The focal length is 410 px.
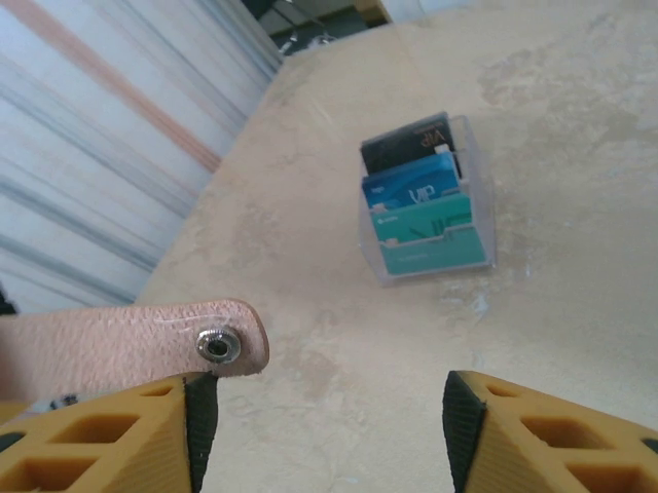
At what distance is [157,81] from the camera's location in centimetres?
69.7

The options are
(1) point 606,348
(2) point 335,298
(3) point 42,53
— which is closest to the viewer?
(1) point 606,348

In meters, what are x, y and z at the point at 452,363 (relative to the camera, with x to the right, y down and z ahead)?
(0.095, 0.090, 0.305)

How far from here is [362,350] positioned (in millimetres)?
358

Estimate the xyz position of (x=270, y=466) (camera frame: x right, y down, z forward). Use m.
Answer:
(-0.049, 0.195, 0.353)

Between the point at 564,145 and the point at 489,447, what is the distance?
34.4 centimetres

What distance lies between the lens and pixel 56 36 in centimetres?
59.1

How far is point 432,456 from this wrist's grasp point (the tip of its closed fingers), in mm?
231

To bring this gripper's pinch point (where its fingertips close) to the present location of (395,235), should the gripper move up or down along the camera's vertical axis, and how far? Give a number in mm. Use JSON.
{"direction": "up", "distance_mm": 41}

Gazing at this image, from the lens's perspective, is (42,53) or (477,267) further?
(42,53)

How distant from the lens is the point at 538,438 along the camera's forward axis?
0.069 m

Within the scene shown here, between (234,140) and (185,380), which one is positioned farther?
(234,140)

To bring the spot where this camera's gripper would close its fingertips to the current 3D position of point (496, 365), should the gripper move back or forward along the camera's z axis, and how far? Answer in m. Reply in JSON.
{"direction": "forward", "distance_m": 0.192}

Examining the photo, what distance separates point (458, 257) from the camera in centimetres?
33.0

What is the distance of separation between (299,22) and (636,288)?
2.932 m

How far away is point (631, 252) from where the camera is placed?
10.67 inches

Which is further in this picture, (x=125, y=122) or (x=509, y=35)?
(x=125, y=122)

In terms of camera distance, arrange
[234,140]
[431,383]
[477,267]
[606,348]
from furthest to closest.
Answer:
[234,140]
[477,267]
[431,383]
[606,348]

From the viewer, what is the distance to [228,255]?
563 mm

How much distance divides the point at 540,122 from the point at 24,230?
2.275 feet

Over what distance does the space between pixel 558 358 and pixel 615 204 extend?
4.82 inches

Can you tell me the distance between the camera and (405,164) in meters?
0.352

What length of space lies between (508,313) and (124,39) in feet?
2.285

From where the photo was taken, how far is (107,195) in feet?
2.202

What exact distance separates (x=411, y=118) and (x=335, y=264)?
0.652 feet

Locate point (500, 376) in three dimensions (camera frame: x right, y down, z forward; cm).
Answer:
(12.1, 9.2, 28.1)

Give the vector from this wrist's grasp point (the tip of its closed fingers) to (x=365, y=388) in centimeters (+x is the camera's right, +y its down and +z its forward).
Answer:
(3.2, 8.7, 24.4)
